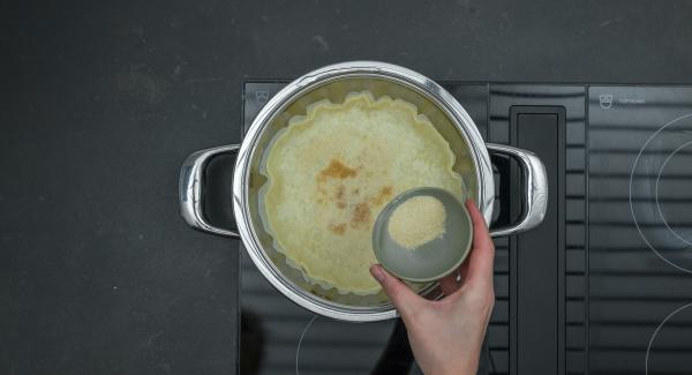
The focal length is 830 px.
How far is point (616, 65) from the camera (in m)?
1.026
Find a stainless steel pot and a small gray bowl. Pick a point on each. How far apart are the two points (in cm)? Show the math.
Stainless steel pot: at (336, 92), depth ≈ 91.2 cm
Small gray bowl: at (429, 252), depth ≈ 82.8 cm
Gap in the image plane ≈ 19.4 cm
Depth gap = 91.2 - 82.8 = 8.4 cm
Straight-line distance = sqrt(gap in the image plane^2 + depth gap^2) = sqrt(19.4^2 + 8.4^2) = 21.1 cm
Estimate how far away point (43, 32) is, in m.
1.039
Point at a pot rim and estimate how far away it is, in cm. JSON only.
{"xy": [281, 105], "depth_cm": 86.1}
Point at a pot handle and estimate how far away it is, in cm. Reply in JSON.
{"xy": [527, 189], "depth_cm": 84.9}
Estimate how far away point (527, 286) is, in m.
0.945
